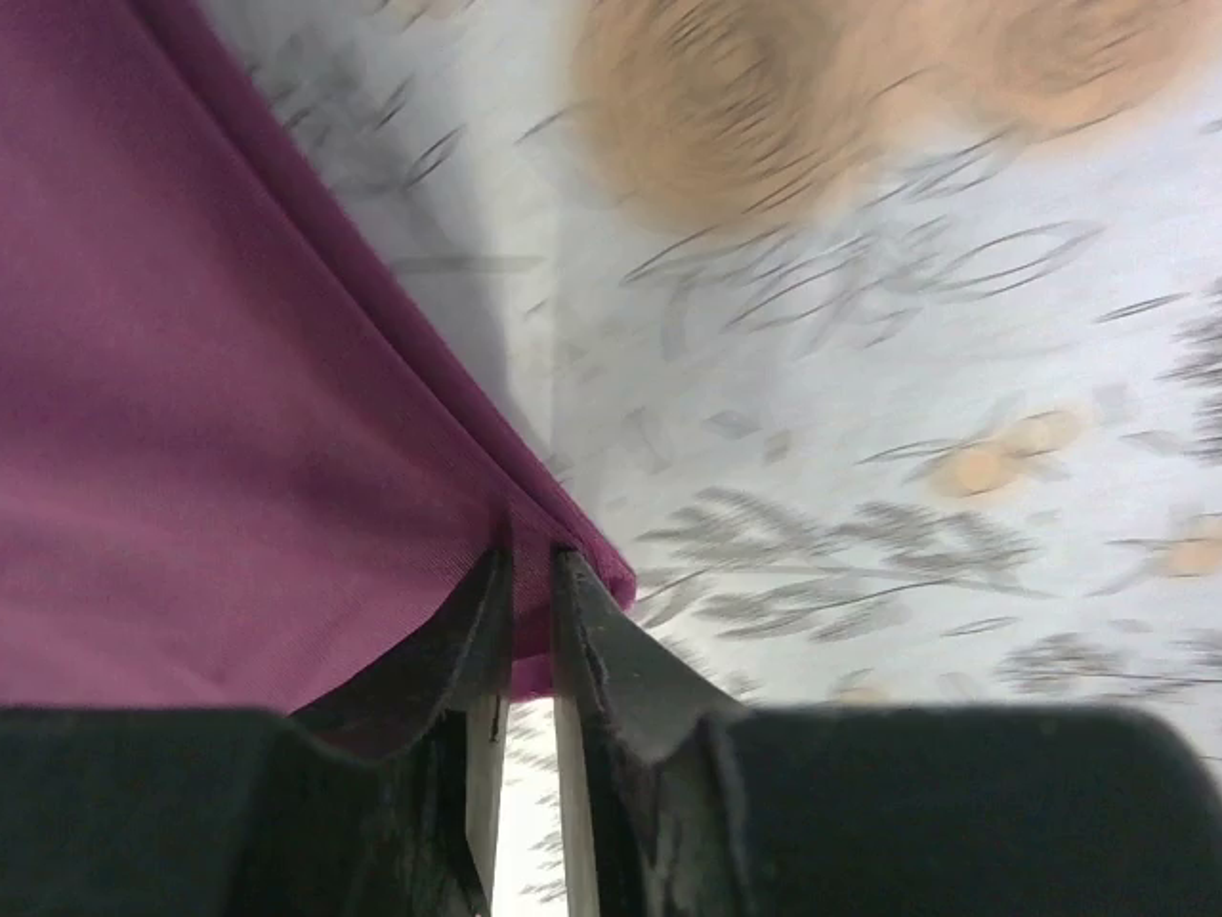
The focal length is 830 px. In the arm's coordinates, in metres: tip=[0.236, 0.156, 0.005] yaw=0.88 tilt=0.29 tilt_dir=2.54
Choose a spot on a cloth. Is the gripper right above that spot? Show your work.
Cloth: at (125, 467)
Spot straight below the gripper: (530, 559)
Offset right in the image ≈ -0.071 m
Offset up in the image ≈ 0.019 m
Image right, in the arm's axes = (cos(yaw), sin(yaw)) = (cos(0.88), sin(0.88)) = (0.637, 0.771)
Image up, in the arm's axes = (-sin(yaw), cos(yaw)) = (-0.771, 0.637)
Move = offset right × image right + offset up × image up = -0.071 × (0.637, 0.771) + 0.019 × (-0.771, 0.637) = (-0.060, -0.043) m
New position = tip + move = (0.236, 0.156) + (-0.060, -0.043) = (0.176, 0.113) m
Distance to move = √((-0.060)² + (-0.043)²) = 0.074 m
Lined up (within 0.02 m)? 0.074 ≥ 0.02, so no
